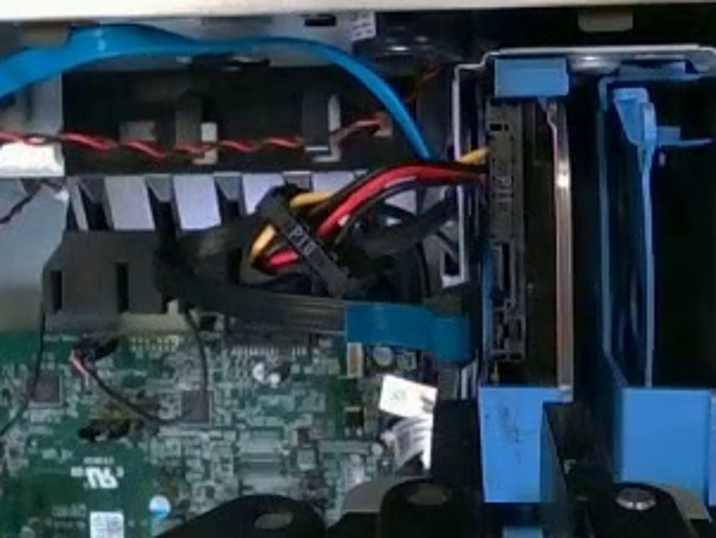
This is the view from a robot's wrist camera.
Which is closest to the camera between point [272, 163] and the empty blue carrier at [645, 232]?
empty blue carrier at [645, 232]

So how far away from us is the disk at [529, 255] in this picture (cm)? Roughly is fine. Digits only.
21

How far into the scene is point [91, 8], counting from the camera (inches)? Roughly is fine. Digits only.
8

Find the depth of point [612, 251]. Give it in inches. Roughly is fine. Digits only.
10

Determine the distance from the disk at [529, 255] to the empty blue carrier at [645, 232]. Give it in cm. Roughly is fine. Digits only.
4

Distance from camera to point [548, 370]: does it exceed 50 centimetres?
No

